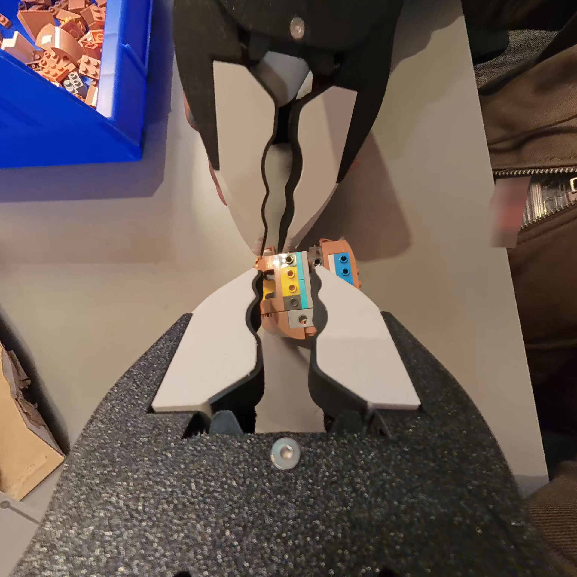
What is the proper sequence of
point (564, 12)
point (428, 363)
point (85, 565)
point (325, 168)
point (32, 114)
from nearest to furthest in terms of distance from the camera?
1. point (85, 565)
2. point (428, 363)
3. point (325, 168)
4. point (32, 114)
5. point (564, 12)

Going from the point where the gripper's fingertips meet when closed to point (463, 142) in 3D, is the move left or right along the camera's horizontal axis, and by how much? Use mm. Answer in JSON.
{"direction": "right", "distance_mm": 136}

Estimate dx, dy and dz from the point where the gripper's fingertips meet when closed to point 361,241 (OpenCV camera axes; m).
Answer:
(0.058, -0.027, 0.044)

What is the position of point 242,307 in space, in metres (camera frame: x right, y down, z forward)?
(-0.018, 0.008, 0.097)

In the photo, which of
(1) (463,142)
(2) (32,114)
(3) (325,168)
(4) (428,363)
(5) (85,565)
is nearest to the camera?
(5) (85,565)

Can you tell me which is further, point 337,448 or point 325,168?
point 325,168

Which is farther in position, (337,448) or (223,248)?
(223,248)

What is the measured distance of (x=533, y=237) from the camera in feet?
0.603

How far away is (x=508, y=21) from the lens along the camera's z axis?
22.7cm

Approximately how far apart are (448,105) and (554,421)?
315mm

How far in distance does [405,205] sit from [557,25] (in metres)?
0.256

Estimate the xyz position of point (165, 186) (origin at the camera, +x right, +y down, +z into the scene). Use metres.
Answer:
(-0.107, -0.089, 0.211)

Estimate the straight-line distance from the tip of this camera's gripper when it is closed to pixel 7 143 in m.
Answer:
0.245

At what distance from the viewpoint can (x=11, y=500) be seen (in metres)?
0.103

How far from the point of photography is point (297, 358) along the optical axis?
0.601ft

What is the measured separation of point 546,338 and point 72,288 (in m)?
0.402

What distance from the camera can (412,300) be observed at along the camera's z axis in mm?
179

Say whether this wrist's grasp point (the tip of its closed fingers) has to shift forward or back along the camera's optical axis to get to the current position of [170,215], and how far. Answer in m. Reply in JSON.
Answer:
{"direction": "forward", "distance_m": 0.063}

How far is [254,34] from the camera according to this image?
9.7cm

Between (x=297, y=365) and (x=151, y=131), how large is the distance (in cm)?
24.2

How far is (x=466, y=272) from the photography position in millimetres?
177

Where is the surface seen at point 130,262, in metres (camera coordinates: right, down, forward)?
(-0.135, -0.022, 0.206)

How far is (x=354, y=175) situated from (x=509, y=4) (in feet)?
0.705

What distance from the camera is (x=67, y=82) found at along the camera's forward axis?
0.711ft

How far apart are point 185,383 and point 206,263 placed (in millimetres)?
145

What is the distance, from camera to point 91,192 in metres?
0.218

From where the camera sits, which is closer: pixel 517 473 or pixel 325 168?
pixel 325 168
